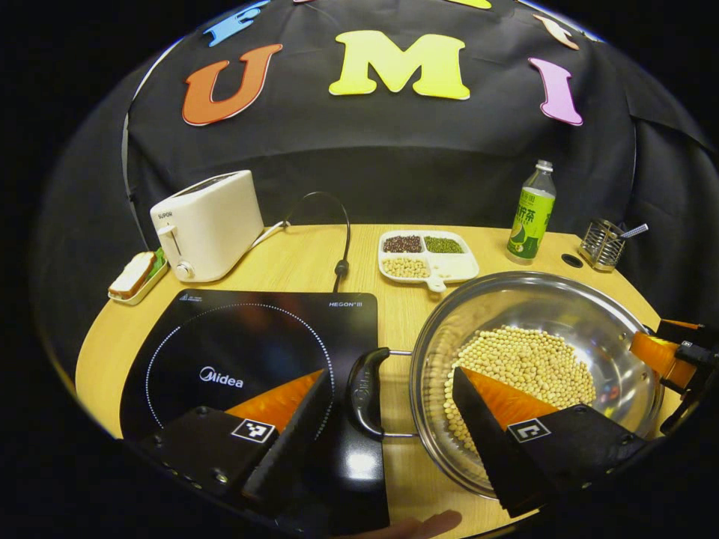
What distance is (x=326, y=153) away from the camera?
1.627ft

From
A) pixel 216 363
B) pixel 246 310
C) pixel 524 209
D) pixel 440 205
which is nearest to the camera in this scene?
pixel 216 363

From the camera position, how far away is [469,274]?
29.3 centimetres

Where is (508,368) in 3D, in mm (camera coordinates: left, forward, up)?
(-131, 168, -103)

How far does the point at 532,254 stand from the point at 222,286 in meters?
0.495

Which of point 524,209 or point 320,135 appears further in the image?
point 320,135

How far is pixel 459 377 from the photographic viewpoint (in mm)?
126

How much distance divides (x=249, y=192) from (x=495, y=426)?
0.493 metres

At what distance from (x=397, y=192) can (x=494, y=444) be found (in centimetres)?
57.2

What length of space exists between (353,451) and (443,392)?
89mm

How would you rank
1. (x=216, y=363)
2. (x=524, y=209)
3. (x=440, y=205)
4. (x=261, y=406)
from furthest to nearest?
(x=440, y=205)
(x=524, y=209)
(x=216, y=363)
(x=261, y=406)

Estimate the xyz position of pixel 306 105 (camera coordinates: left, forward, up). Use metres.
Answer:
(0.143, 0.426, 0.429)

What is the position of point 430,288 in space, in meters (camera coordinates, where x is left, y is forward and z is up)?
(-0.082, 0.268, -0.025)

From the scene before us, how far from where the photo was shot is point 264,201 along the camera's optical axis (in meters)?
0.559

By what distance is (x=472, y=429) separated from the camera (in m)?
0.085

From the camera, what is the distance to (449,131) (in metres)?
0.449

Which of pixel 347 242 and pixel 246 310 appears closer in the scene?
pixel 246 310

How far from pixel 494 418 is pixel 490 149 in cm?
62.8

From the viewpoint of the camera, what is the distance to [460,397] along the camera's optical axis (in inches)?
4.52

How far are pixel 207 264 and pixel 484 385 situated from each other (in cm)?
37.4

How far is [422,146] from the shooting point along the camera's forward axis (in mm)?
478

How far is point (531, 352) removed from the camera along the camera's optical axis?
0.582ft

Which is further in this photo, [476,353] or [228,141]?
[228,141]
